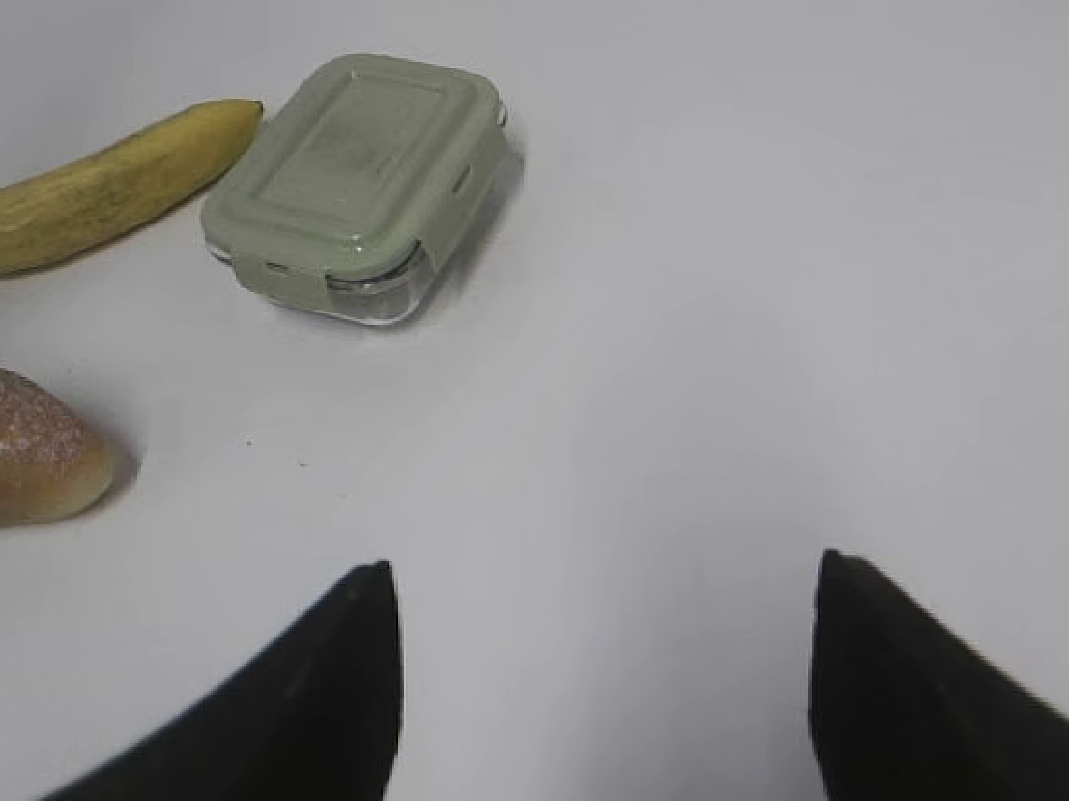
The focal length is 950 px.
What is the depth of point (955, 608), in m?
0.36
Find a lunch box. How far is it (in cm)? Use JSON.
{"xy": [358, 184], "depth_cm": 41.8}
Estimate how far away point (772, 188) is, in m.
0.49
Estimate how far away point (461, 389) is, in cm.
42.5
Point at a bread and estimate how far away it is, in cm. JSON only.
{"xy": [39, 451], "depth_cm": 36.4}
